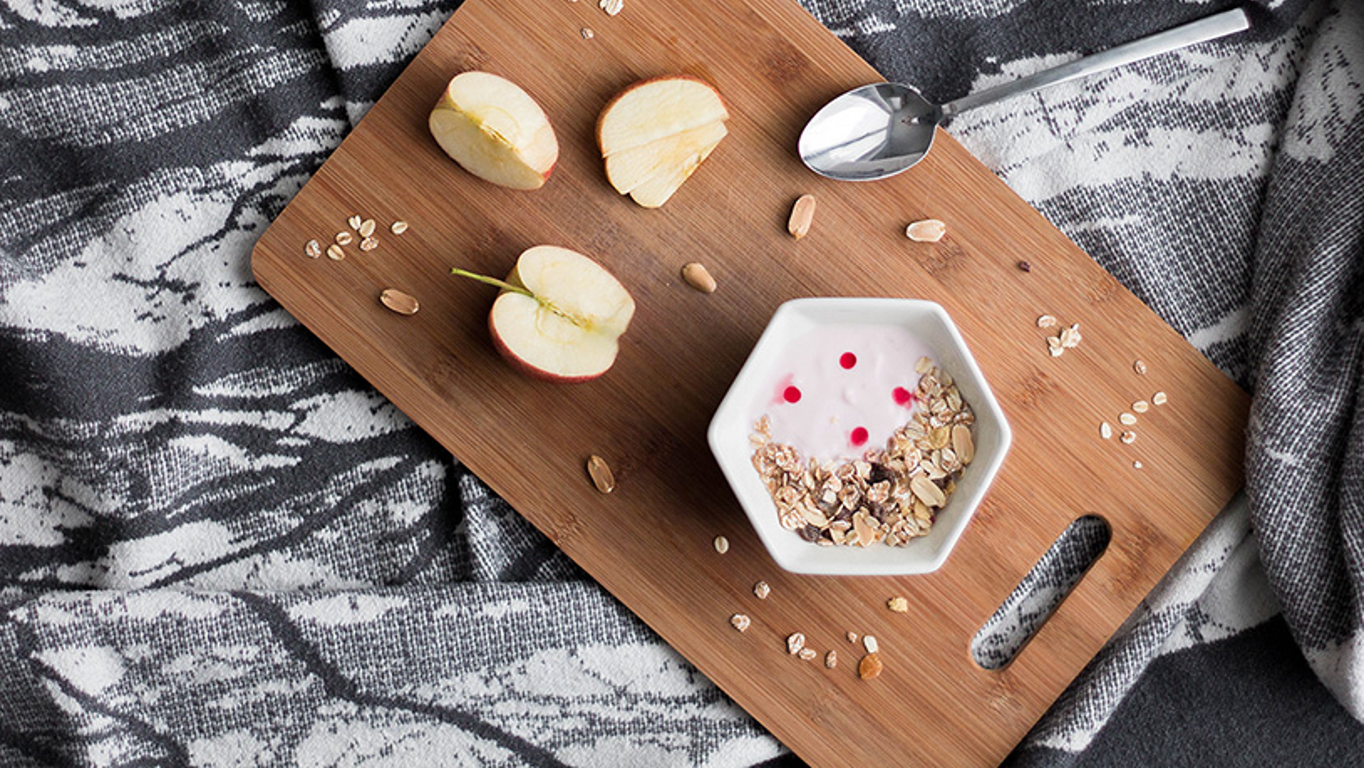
will need to grip the apple slice near (x=558, y=314), how wide is it
In centimetres, please.
=> 5.4 cm
will need to grip the white hexagonal bowl near (x=769, y=364), how wide is it
In centimetres, please.
=> 11.5 cm
how long the metal spoon near (x=914, y=118) in real life
In centimetres, please.
=> 19.8 cm
Along its longest axis, how long is the spoon handle near (x=1111, y=57) (centimetres)?
=> 13.2 cm
